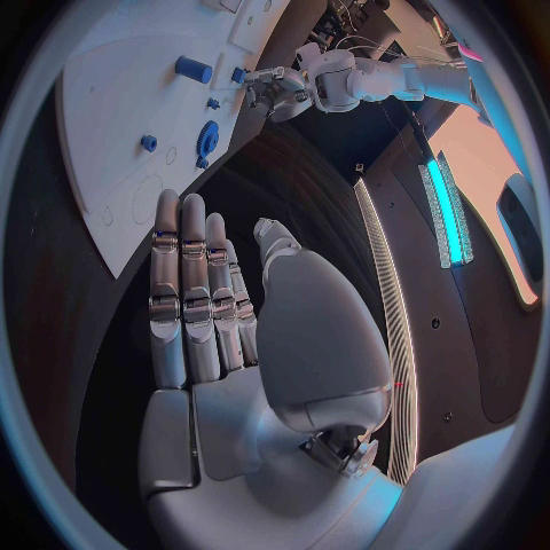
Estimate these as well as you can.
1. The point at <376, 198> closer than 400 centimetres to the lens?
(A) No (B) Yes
B
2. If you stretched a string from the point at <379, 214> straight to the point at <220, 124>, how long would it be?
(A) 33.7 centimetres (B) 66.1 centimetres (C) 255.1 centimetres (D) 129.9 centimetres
C
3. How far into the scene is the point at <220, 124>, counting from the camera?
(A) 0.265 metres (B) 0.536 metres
A
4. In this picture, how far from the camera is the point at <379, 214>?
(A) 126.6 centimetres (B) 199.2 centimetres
B
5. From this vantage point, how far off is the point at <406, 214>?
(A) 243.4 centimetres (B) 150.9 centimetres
B
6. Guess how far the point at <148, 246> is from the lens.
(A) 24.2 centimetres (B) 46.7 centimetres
A
